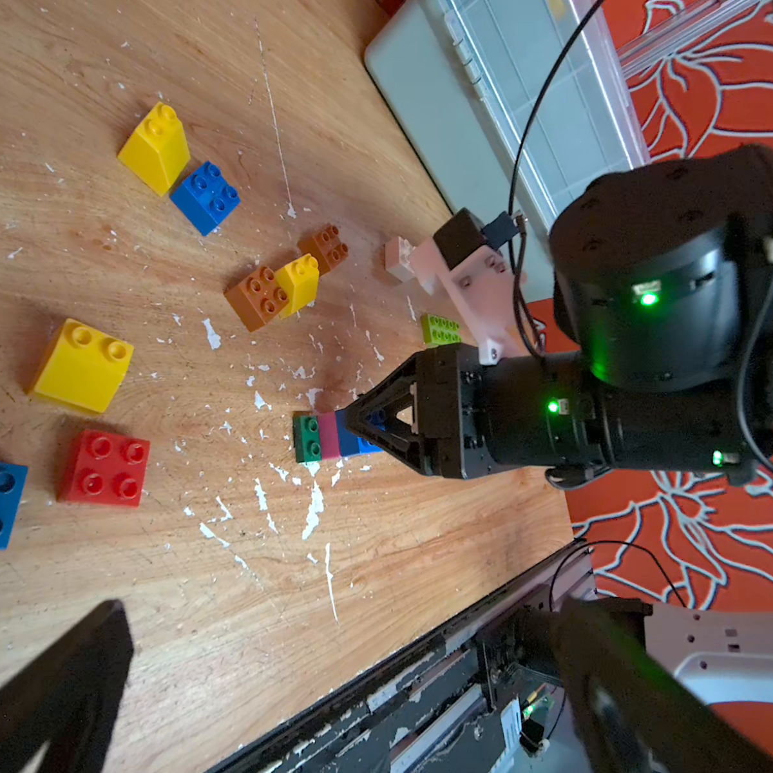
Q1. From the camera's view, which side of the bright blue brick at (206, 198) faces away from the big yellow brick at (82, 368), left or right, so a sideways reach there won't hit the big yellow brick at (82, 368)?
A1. right

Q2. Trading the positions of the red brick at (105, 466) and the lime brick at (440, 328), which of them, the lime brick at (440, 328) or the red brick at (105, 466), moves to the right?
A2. the red brick

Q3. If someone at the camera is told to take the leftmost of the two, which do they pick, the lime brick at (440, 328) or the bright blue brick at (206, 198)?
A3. the bright blue brick

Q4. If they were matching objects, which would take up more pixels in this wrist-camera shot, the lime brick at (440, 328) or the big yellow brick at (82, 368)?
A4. the big yellow brick

